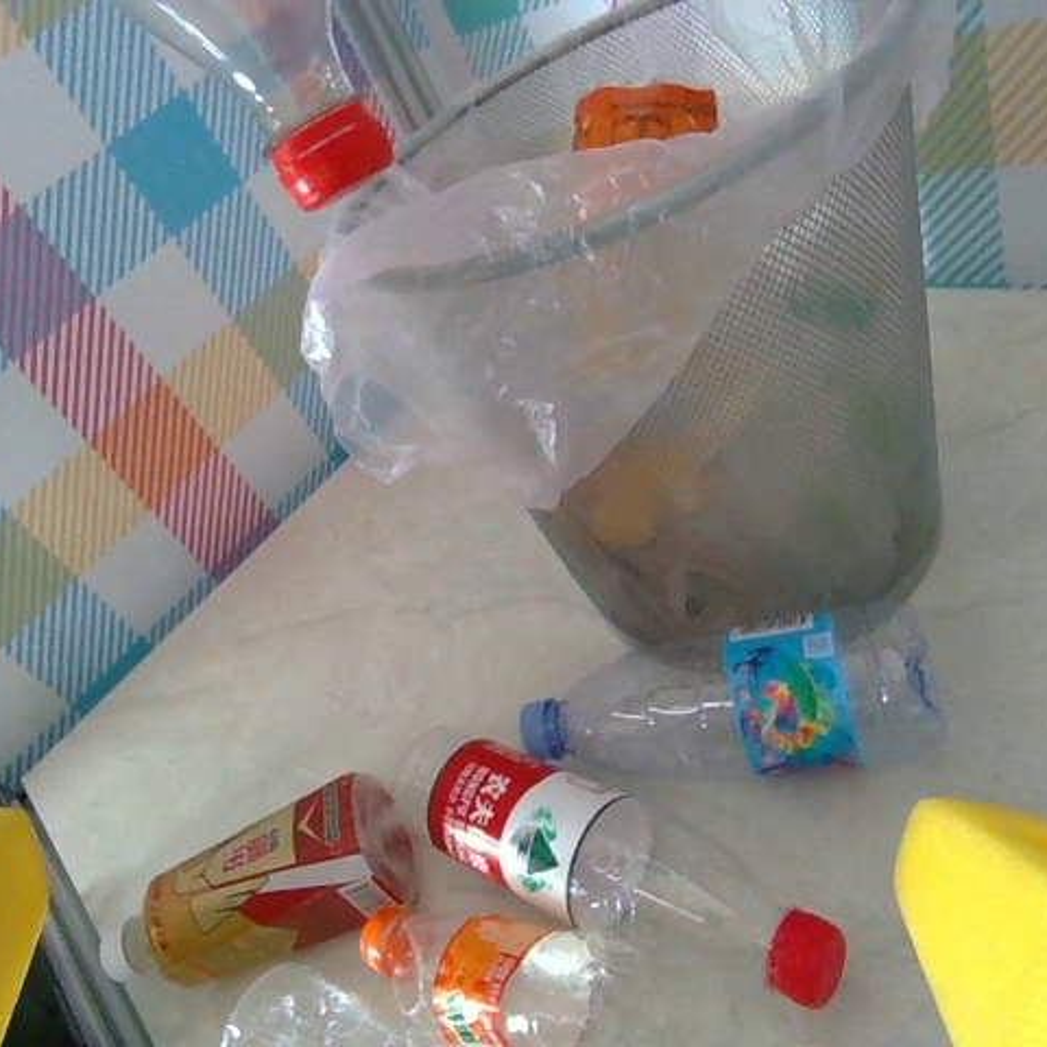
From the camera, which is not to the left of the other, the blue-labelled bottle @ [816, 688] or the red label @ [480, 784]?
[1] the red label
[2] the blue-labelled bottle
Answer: [2]
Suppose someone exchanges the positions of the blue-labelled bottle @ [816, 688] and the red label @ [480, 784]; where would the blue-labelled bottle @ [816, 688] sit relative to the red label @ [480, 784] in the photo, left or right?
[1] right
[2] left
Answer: [2]
